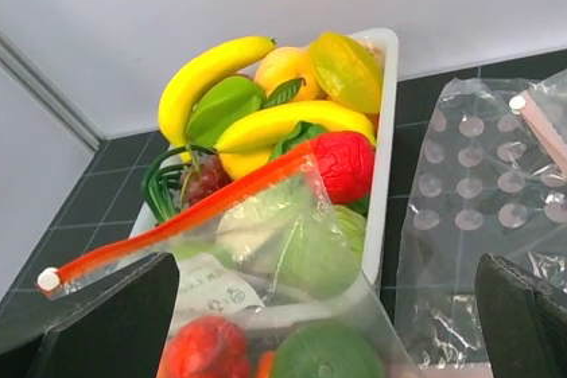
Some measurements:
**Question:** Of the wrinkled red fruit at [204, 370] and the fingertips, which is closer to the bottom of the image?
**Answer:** The wrinkled red fruit at [204, 370] is nearer the bottom of the image than the fingertips.

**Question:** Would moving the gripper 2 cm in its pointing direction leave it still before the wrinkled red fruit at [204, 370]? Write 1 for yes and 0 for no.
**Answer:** 1

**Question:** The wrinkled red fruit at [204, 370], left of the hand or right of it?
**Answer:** Looks like left.

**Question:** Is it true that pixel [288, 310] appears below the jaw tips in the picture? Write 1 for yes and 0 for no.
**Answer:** 1.

